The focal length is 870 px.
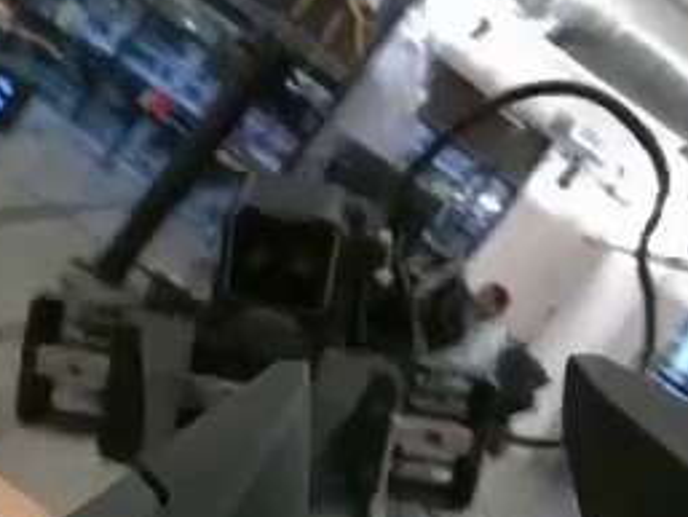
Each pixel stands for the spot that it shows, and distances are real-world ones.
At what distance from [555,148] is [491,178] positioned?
397mm

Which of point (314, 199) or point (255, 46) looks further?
point (255, 46)

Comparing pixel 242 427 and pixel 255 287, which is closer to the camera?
pixel 242 427

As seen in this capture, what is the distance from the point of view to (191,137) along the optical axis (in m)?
1.161

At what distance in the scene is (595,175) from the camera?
190.60 inches

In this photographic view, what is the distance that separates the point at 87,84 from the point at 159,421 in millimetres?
5128

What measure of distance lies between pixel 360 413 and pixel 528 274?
463.7cm

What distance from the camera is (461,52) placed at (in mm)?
4631

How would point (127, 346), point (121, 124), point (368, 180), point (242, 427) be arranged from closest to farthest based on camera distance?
point (242, 427), point (127, 346), point (368, 180), point (121, 124)

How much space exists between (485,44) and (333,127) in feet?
12.406

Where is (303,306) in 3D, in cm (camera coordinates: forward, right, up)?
(35.1, -1.6, -1.9)

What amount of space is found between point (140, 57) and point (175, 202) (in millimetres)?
4220

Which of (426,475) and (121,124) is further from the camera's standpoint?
(121,124)

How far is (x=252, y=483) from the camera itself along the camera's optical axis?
74mm

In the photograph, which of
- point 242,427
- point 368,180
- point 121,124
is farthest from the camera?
point 121,124

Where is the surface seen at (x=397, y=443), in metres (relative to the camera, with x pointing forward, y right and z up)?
(0.347, 0.021, -0.073)

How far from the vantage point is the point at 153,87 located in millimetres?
5141

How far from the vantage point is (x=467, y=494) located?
347 mm

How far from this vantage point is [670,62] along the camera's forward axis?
13.803 ft

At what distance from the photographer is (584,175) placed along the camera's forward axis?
484.2 cm

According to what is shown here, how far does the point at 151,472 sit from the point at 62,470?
2.907 m

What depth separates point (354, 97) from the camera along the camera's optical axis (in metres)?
1.030

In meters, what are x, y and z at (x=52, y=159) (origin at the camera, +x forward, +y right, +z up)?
(5.144, -1.731, 0.590)
